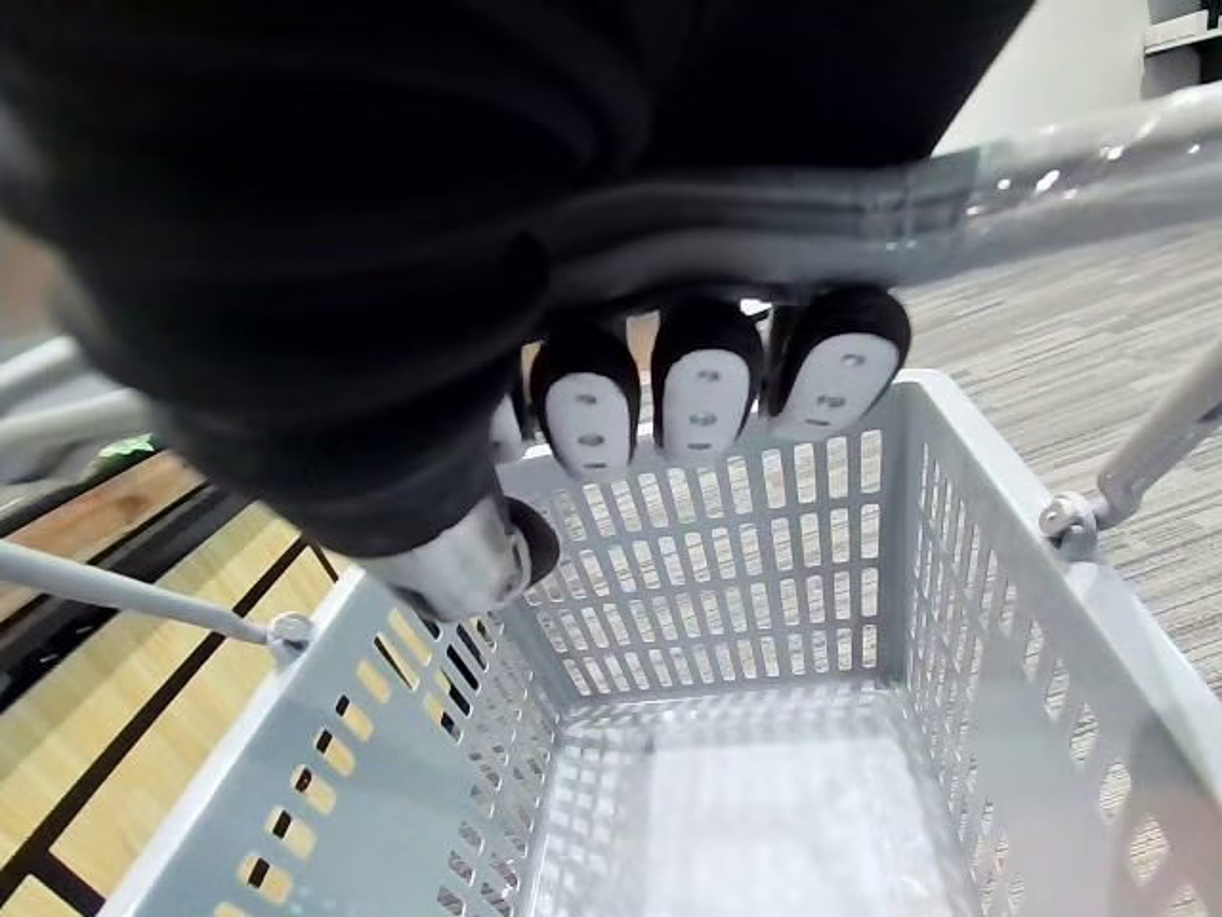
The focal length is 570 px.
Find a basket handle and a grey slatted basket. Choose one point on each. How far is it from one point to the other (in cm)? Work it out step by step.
Basket handle: at (1186, 415), depth ≈ 11.0 cm
Grey slatted basket: at (808, 679), depth ≈ 34.0 cm
Gap in the image plane ≈ 13.0 cm
Depth gap = 34.0 - 11.0 = 23.0 cm
Straight-line distance = √(gap in the image plane² + depth gap²) = √(13.0² + 23.0²) = 26.4 cm
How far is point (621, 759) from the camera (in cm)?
34.7
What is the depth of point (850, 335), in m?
0.075
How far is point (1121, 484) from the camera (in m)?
0.124
